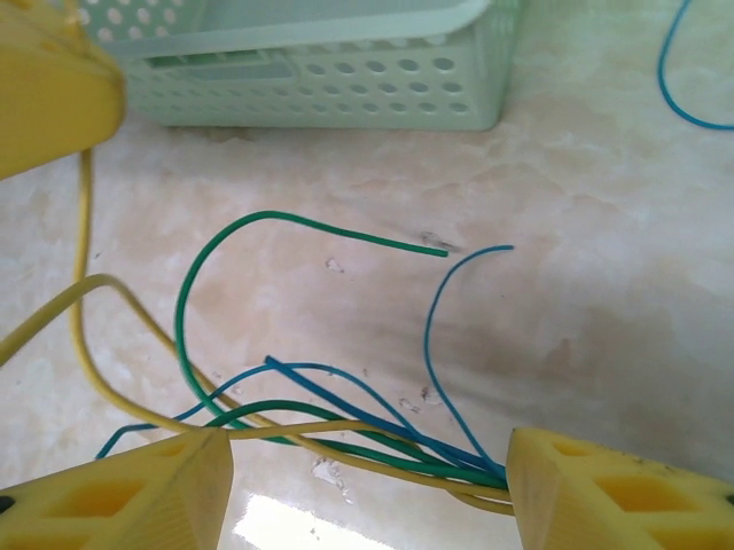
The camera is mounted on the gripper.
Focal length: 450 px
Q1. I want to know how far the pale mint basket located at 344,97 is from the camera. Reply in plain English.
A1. In this image, the depth of the pale mint basket located at 344,97 is roughly 8.6 inches.

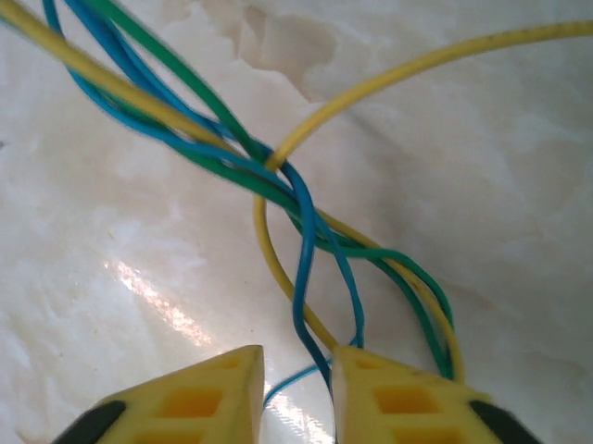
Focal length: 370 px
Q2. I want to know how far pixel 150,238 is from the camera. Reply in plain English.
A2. In this image, the depth of pixel 150,238 is roughly 5.7 inches.

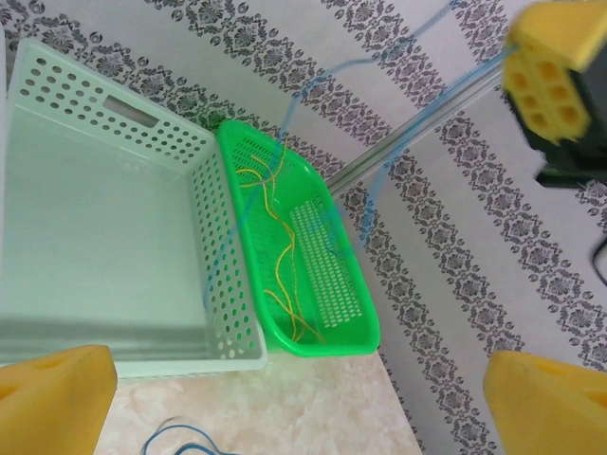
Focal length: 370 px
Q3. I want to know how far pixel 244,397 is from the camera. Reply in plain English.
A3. In this image, the depth of pixel 244,397 is roughly 17.6 inches.

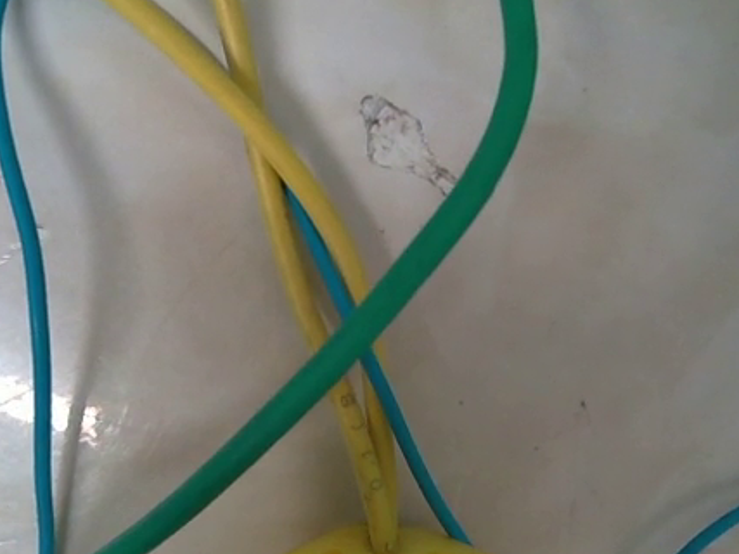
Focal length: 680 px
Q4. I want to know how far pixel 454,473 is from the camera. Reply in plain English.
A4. In this image, the depth of pixel 454,473 is roughly 3.6 inches.

